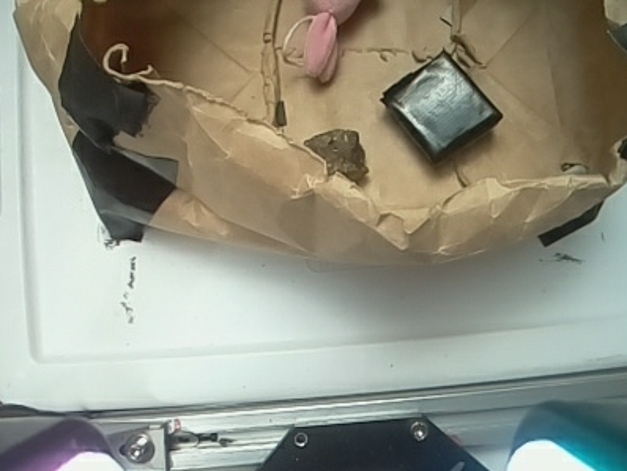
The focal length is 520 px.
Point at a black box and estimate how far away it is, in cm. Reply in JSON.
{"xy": [443, 106], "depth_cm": 26.4}
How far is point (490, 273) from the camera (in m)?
0.279
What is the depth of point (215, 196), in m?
0.185
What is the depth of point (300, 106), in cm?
29.1
